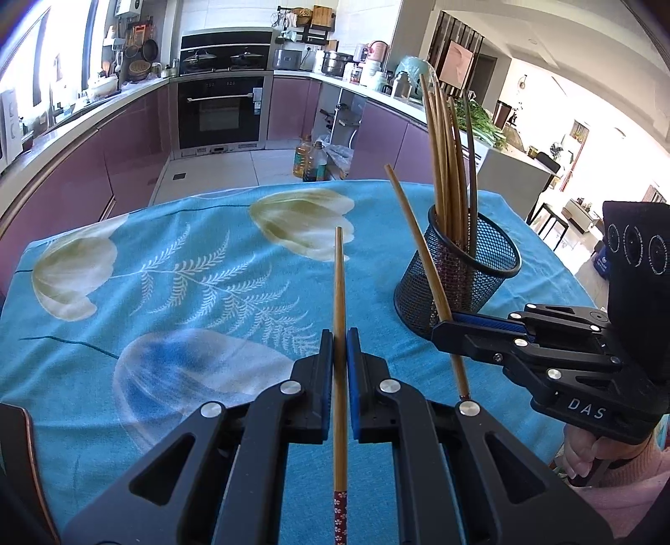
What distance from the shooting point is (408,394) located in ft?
0.240

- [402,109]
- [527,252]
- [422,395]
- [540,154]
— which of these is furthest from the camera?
[540,154]

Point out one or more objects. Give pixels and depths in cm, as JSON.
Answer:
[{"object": "tablecloth", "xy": [189, 294], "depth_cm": 20.0}, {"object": "chopstick", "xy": [340, 294], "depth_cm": 14.0}]

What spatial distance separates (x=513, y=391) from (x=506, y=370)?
14.0 centimetres

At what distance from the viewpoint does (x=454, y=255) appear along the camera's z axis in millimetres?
162

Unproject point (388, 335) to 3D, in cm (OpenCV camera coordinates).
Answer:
(4.4, 5.5, 21.5)

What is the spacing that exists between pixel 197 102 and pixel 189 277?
7.211 feet

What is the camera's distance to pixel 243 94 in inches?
66.58

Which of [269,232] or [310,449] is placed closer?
[310,449]

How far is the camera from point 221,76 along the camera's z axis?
1.486 m

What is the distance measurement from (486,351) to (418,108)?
1059mm

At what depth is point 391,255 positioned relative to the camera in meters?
0.288

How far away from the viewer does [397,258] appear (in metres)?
0.286

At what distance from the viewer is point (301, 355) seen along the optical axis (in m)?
0.188

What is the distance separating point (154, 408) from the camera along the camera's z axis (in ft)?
0.419

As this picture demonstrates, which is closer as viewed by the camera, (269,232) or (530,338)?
(530,338)

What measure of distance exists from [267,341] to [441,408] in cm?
14.8

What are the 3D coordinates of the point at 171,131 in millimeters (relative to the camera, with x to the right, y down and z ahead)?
(-1413, -1188, 1622)
